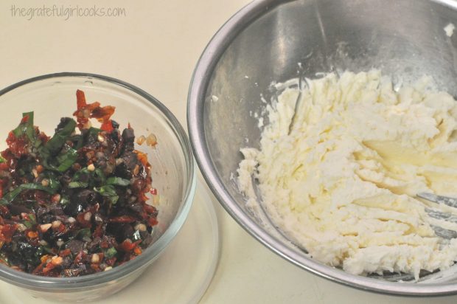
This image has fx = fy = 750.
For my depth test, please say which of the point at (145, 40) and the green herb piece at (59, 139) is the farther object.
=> point at (145, 40)
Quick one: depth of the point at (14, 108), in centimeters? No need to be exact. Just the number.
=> 44
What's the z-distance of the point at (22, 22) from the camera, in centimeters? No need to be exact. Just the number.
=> 56
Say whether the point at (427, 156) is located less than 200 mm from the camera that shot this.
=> no
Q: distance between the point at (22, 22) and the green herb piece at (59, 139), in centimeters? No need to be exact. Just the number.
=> 18
